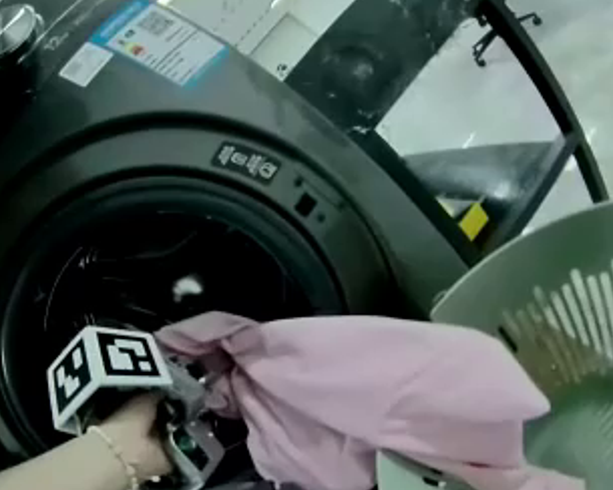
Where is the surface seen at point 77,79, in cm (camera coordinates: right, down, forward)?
(-18.2, -15.1, 21.4)

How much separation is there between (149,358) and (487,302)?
0.324 m

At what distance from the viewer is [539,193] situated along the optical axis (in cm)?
60.3

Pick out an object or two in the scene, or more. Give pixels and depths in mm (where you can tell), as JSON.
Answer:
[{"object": "pink garment", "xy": [378, 402]}, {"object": "washing machine", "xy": [39, 161], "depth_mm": 205}]

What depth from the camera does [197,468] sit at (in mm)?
197

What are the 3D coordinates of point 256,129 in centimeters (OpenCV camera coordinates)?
(-4.2, -10.1, 26.6)

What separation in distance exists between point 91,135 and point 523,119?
1944 millimetres

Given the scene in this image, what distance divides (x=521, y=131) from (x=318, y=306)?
1746mm

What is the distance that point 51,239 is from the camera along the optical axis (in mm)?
219

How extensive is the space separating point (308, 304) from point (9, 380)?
314 mm

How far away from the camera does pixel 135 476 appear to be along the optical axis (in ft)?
0.534

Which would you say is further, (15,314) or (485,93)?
(485,93)

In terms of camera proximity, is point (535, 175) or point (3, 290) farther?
point (535, 175)

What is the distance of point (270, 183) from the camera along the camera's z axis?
0.926 feet

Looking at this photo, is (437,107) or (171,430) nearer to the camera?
(171,430)

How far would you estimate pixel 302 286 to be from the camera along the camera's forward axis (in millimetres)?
302

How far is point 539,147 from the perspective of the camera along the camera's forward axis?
668 millimetres

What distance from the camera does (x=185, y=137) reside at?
0.254m
